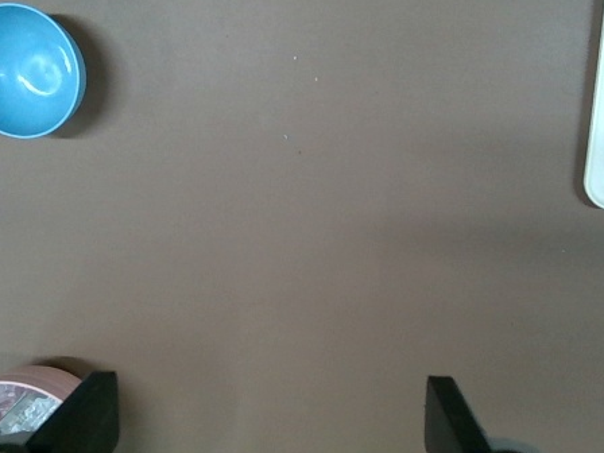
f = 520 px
Please determine how far apart the point at (54, 99) and the point at (278, 153) are. (in m) Round it.
=> 0.25 m.
In this picture, how far from the camera is the point at (171, 179)? (in m) Round it.
=> 0.60 m.
What's the as-the-crow-flies distance from the point at (43, 403) to the point at (584, 255)? (in m) Round it.
=> 0.67 m.
What's the depth of the point at (54, 99) in this frame? (in m) Round it.
=> 0.57 m.
What's the depth of the point at (584, 255) in this frame? (in m) Round it.
=> 0.59 m.
Is the point at (554, 72) located more distant from the camera compared to the point at (43, 403)?
=> Nope.
